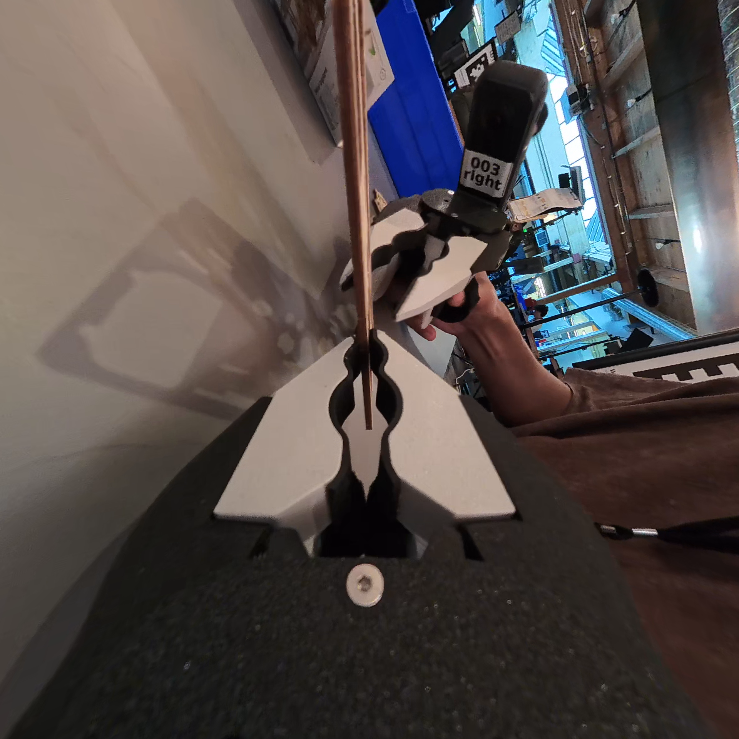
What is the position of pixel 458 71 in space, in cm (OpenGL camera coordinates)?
(63.5, 212.4, -221.0)

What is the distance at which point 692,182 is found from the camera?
3106 millimetres

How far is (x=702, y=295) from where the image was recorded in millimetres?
3389

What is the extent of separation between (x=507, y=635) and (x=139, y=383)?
113 mm

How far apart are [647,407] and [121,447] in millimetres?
416

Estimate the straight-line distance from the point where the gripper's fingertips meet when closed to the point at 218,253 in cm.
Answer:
7.9

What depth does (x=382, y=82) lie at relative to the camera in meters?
0.237

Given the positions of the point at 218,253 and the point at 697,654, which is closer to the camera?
the point at 218,253

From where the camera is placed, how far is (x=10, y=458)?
0.072m

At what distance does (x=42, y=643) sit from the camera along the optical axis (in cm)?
6.8

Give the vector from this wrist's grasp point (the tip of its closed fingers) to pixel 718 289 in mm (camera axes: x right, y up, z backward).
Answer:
(3722, 837, -3151)

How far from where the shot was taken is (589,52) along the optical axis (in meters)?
4.918

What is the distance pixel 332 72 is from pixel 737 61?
4.112 meters

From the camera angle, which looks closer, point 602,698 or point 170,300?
point 602,698

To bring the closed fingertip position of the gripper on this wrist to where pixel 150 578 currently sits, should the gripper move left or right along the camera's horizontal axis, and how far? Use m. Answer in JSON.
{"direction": "left", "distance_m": 0.038}

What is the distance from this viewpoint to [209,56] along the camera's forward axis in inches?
6.88

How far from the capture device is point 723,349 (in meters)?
0.549

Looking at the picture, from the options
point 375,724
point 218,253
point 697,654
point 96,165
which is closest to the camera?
point 375,724

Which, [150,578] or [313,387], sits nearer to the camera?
[150,578]

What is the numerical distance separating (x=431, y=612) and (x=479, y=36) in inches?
287.91

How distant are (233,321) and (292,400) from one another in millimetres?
64

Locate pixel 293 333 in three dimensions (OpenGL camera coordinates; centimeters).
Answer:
(-4.2, 2.0, -17.1)

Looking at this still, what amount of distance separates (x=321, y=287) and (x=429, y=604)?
19.0 centimetres

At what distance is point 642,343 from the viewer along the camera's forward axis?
2025 mm

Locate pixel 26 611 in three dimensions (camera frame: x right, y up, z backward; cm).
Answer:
(-7.4, -5.2, -6.7)

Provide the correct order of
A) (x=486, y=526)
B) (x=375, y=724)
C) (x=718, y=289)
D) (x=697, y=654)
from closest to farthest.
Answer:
(x=375, y=724)
(x=486, y=526)
(x=697, y=654)
(x=718, y=289)

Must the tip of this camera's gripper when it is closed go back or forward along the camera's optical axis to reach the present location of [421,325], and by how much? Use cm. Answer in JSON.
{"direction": "forward", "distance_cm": 10.1}
